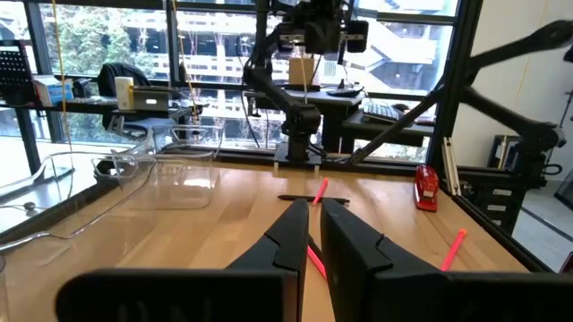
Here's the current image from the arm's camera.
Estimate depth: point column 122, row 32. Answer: The depth of point column 122, row 32 is 284.6 cm.
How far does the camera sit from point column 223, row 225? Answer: In camera coordinates, point column 223, row 225 has a depth of 47.8 cm.
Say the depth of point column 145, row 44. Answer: Point column 145, row 44 has a depth from the camera of 288.8 cm.
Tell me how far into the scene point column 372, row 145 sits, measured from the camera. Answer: From the lens, point column 372, row 145 is about 75.1 cm away.
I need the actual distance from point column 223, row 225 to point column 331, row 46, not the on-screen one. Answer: Point column 331, row 46 lies at a distance from point column 223, row 225 of about 38.7 cm.
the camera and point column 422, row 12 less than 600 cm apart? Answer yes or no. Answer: Yes
